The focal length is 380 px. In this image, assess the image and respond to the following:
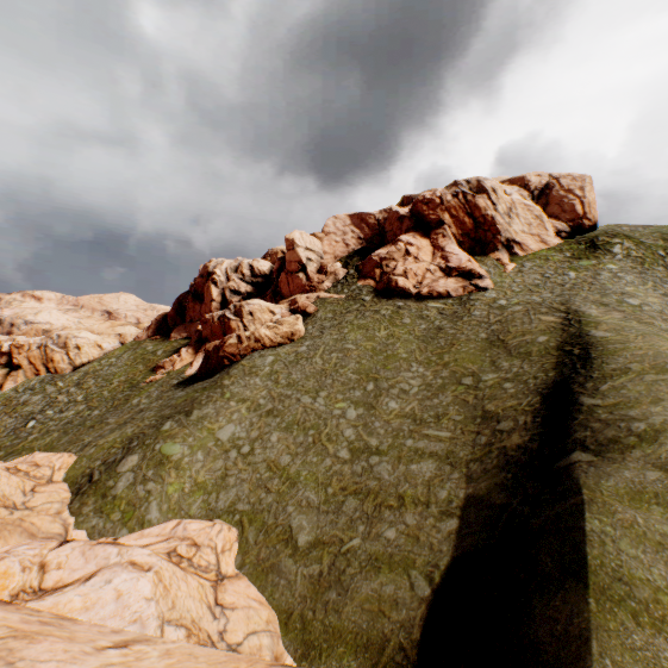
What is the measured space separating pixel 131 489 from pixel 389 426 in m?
16.3

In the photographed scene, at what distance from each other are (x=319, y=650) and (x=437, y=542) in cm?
606

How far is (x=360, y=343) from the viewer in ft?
116

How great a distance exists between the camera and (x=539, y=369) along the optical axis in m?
24.9

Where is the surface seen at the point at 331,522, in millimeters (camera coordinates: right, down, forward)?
(-132, 9441, 19687)

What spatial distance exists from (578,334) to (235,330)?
111ft

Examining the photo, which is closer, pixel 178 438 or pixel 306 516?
pixel 306 516

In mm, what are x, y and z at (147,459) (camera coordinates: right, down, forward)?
(-12248, 8128, 25174)

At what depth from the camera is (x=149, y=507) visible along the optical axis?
867 inches

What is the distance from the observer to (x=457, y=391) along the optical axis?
87.8ft

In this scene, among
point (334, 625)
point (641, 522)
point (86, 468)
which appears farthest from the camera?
point (86, 468)

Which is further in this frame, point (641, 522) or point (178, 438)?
point (178, 438)

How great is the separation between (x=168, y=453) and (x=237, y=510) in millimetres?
6932

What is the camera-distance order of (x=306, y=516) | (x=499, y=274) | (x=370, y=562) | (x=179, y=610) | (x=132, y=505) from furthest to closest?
(x=499, y=274)
(x=132, y=505)
(x=306, y=516)
(x=370, y=562)
(x=179, y=610)

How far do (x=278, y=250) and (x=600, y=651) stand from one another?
61.0m

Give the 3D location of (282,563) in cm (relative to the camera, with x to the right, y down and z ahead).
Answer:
(-239, 1064, 1821)

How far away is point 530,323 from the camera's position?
32.0m

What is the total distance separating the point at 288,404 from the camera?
29093 mm

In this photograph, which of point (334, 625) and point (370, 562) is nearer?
point (334, 625)

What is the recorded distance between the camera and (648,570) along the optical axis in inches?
408

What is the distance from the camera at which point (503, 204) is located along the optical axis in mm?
48985

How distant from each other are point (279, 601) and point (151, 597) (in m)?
5.44

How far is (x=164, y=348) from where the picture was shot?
176 feet
